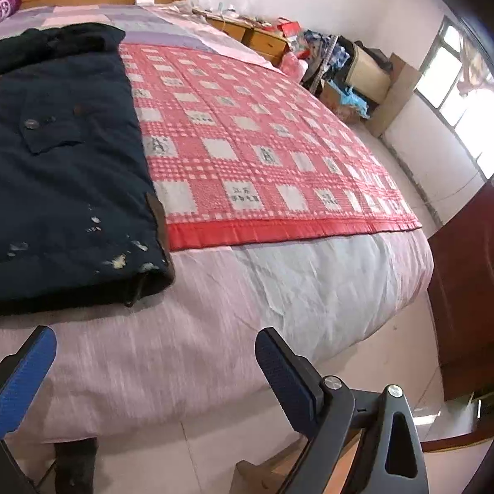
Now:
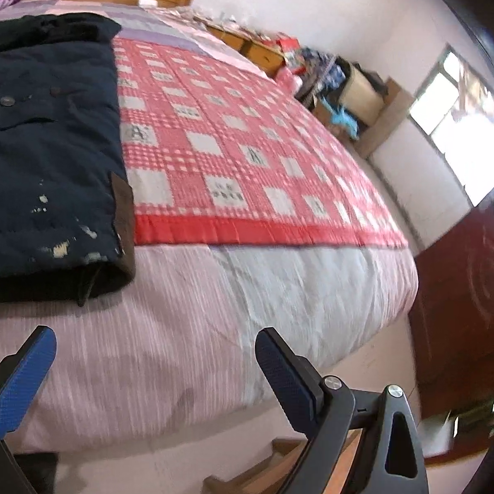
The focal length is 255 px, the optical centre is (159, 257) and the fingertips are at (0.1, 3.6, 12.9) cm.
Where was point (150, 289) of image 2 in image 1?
[184, 289]
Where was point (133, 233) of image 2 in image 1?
[167, 241]
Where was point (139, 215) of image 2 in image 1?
[169, 224]
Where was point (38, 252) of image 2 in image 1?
[100, 265]
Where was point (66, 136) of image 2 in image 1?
[99, 158]
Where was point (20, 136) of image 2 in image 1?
[54, 160]
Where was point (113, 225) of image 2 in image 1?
[157, 239]
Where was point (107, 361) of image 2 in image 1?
[152, 352]
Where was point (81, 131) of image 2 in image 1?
[111, 152]
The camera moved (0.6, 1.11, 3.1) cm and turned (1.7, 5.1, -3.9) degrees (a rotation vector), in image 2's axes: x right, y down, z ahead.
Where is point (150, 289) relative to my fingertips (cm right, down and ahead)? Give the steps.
In image 1: (184, 289)
Lens distortion: small
Corrected for the turn = (184, 289) rotated by (-1.7, -5.1, 3.9) degrees = (159, 297)
Parallax in x = 159 - 150 = 9 px, too small to triangulate
Depth by eye ≈ 17.8 cm
Right of the camera = (x - centre x) · depth / focal length = (150 - 159) · 17.8 / 255 = -0.6 cm
Down from the camera = (y - centre y) · depth / focal length = (289 - 257) · 17.8 / 255 = 2.2 cm
From the fingertips = (right, down, depth) - fingertips = (-0.6, 2.2, 17.8) - (0.1, 3.6, 12.9) = (-0.7, -1.4, 4.9) cm
Is that point where the fingertips would close? no
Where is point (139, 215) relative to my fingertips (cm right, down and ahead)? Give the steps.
In image 1: (169, 224)
Lens distortion: small
Corrected for the turn = (169, 224) rotated by (-1.7, -5.1, 3.9) degrees = (148, 232)
Parallax in y = 232 - 215 = 17 px
Pixels from centre = 232 - 257 = -25 px
Depth = (focal length · move down - pixels from centre · move ahead) / parallax = (255 · 1.11 - (-25) · 3.1) / 17 = (283.05 - (-77.5)) / 17 = 360.55 / 17 = 21.2 cm
Right of the camera = (x - centre x) · depth / focal length = (139 - 159) · 21.2 / 255 = -1.7 cm
Down from the camera = (y - centre y) · depth / focal length = (215 - 257) · 21.2 / 255 = -3.5 cm
From the fingertips = (right, down, depth) - fingertips = (-1.7, -3.5, 21.2) - (0.1, 3.6, 12.9) = (-1.8, -7.1, 8.3) cm
Is that point where the fingertips would close? no
